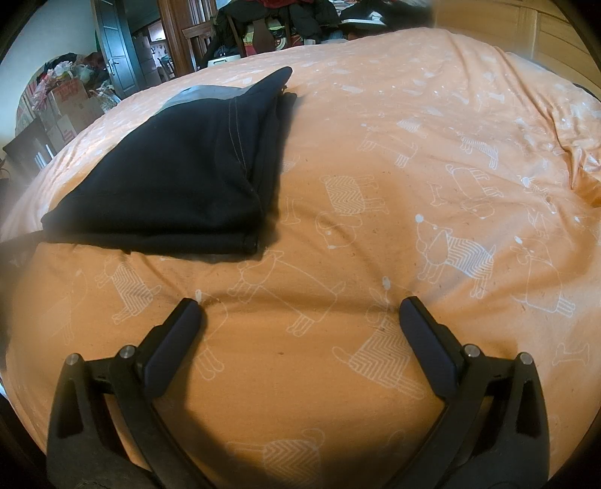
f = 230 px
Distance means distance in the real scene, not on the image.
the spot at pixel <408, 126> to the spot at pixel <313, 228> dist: 6.1 inches
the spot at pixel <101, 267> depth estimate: 4.8 inches
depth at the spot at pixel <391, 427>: 2.4 inches
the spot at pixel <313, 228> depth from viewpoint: 4.9 inches
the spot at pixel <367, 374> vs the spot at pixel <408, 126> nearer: the spot at pixel <367, 374>
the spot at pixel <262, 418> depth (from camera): 2.8 inches
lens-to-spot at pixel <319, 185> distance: 5.7 inches
